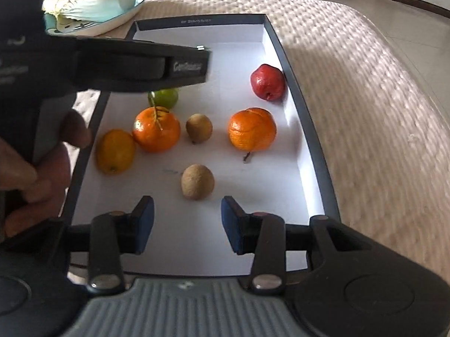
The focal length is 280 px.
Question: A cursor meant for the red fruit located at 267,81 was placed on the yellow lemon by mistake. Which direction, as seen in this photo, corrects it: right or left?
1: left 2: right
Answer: 2: right

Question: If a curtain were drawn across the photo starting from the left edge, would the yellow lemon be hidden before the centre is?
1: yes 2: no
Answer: 1: yes

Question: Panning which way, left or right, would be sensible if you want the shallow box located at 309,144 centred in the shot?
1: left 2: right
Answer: 2: right

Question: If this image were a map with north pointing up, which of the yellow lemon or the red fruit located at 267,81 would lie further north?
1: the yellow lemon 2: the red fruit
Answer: 2: the red fruit

